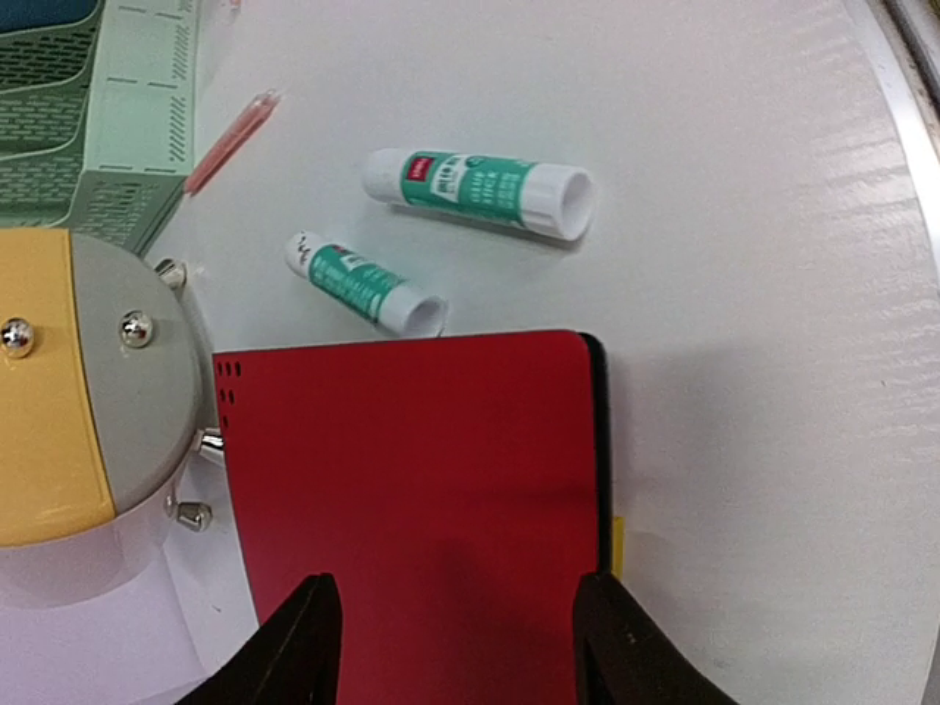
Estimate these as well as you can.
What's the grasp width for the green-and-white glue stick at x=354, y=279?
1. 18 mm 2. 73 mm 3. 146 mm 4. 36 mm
1
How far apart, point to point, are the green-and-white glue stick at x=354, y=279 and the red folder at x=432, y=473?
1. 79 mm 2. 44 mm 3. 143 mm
1
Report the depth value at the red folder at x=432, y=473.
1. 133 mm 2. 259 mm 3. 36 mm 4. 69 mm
1
